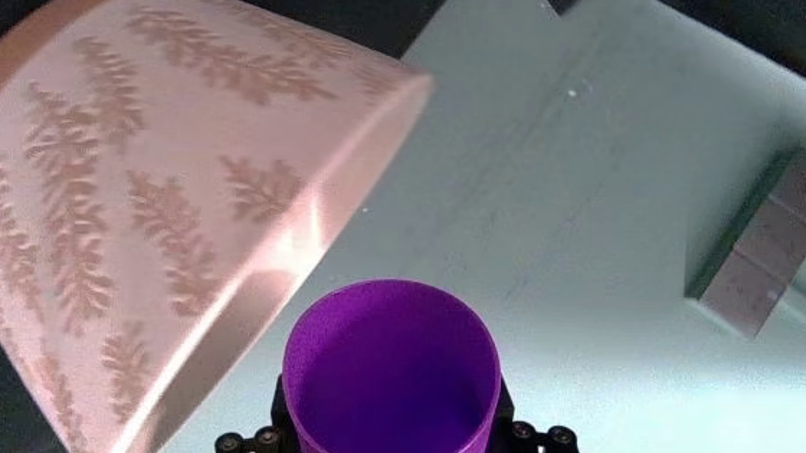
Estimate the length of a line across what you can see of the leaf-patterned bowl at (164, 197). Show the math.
True size ≈ 9.9 cm
Opposite edges: (0, 343), (272, 13)
Size in the image = √((272 - 0)² + (343 - 13)²) = 428 px
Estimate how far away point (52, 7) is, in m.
0.13
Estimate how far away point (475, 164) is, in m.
0.82
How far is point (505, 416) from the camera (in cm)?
14.3
